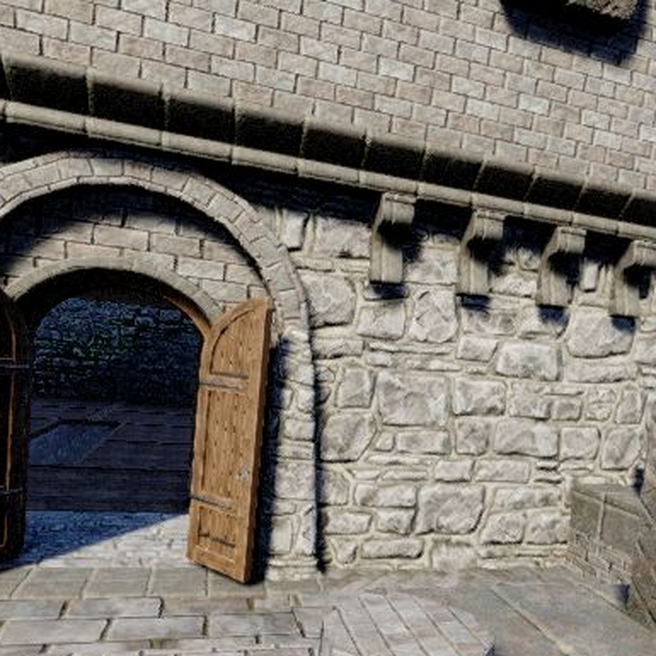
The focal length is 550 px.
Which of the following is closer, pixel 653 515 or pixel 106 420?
pixel 653 515

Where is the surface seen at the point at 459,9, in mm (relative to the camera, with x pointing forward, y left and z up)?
(5745, -1293, 3026)

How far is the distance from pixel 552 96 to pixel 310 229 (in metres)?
2.87

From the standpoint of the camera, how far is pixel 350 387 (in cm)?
573

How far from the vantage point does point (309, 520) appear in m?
5.30

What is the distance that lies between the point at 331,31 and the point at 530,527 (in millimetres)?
5611

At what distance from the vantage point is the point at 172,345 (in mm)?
22621

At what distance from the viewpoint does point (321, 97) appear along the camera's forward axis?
5414 mm

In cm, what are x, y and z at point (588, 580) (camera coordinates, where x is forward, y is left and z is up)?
(576, -300, -290)

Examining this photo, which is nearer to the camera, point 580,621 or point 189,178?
point 580,621

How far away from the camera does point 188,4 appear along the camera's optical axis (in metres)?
5.20

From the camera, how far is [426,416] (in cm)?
589

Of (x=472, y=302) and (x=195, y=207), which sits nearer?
(x=195, y=207)

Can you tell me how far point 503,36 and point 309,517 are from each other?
5.18m

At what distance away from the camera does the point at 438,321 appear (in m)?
5.97

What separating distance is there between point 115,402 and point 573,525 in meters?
17.8

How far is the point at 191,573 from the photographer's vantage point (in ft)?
16.9

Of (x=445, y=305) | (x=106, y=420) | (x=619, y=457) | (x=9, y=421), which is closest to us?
(x=9, y=421)

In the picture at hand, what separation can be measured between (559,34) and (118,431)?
487 inches

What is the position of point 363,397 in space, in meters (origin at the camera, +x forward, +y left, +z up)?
(5.75, -0.39, -0.77)

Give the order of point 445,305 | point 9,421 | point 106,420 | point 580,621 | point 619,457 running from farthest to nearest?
point 106,420
point 619,457
point 445,305
point 9,421
point 580,621

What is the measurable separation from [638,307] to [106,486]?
25.9ft

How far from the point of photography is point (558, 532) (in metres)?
6.18
